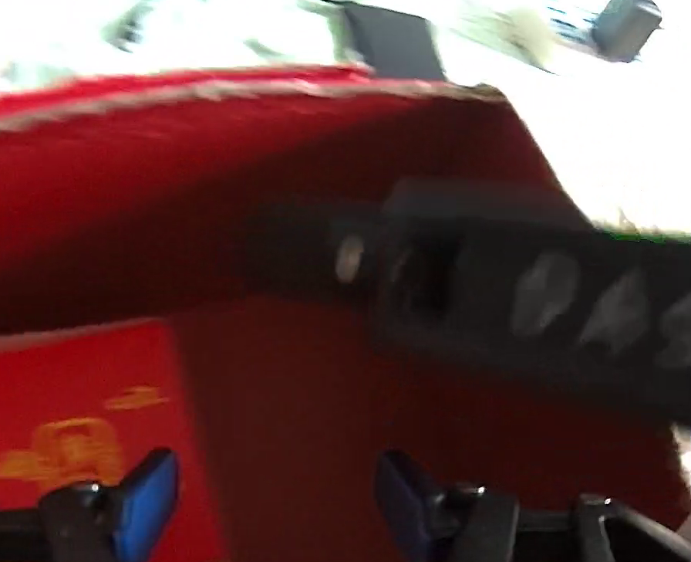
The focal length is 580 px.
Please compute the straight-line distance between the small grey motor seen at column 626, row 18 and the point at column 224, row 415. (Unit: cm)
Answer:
44.3cm.
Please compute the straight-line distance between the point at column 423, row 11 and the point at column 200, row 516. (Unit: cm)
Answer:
41.0cm.
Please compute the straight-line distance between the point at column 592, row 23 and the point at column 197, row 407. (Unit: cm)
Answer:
48.1cm.
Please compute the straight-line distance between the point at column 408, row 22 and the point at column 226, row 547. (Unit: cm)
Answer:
37.7cm.
